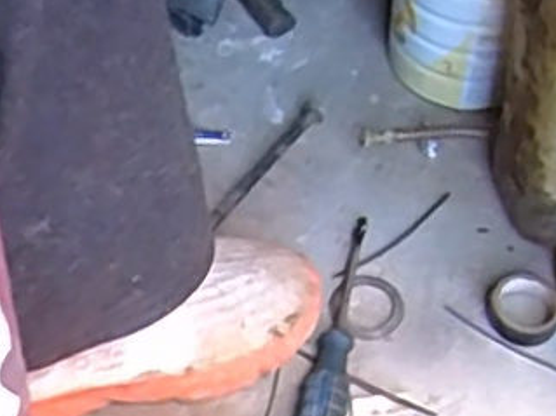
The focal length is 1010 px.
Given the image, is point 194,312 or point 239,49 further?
point 239,49

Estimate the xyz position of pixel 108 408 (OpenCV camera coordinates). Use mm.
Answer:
(-108, 128, 648)

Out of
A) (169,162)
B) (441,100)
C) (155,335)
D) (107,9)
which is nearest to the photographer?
(107,9)

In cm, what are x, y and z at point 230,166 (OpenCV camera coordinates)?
(-3.5, -3.1, 75.9)

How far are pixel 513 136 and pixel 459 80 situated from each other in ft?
0.315

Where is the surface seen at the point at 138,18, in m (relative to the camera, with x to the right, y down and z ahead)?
(-0.061, -0.083, 0.442)

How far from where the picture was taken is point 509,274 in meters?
0.684

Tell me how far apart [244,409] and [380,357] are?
9.4cm

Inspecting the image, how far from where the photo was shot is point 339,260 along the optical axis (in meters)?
0.712

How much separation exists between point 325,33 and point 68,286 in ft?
1.286

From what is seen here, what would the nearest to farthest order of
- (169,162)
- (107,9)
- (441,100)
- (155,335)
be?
(107,9), (169,162), (155,335), (441,100)

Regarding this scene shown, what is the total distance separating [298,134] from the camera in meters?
0.772

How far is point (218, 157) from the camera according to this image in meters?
0.763

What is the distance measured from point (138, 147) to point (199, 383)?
0.199m

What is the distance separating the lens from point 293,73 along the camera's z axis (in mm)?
820

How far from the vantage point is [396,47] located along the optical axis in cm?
78.8

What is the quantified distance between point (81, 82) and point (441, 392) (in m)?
0.317

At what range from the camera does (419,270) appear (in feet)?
2.314

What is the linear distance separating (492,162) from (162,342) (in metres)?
0.273

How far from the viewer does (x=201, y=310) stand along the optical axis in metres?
0.621

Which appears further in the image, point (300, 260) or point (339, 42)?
point (339, 42)

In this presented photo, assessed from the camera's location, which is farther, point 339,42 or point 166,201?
point 339,42

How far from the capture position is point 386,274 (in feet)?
2.310
